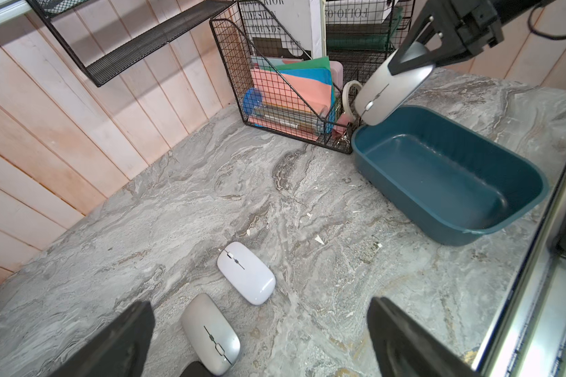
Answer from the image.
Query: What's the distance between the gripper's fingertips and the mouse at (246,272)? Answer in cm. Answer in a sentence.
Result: The mouse at (246,272) sits 28.8 centimeters from the gripper's fingertips.
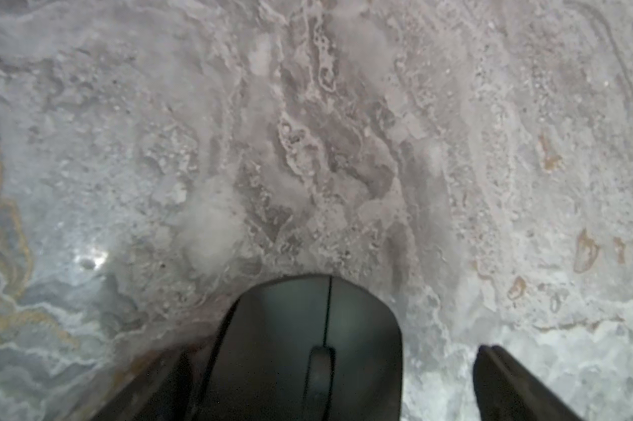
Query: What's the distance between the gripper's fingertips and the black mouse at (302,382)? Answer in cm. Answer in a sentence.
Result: The black mouse at (302,382) sits 1.1 centimeters from the gripper's fingertips.
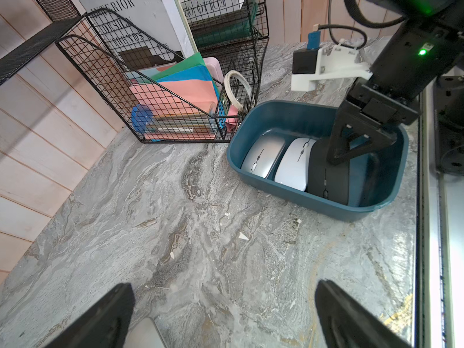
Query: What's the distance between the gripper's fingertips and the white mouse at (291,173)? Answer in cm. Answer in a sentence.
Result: The white mouse at (291,173) sits 26.5 centimeters from the gripper's fingertips.
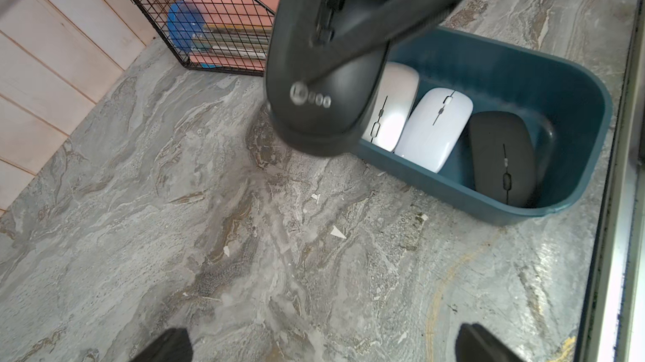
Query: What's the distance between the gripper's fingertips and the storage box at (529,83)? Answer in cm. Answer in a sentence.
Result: The storage box at (529,83) sits 33.5 centimeters from the gripper's fingertips.
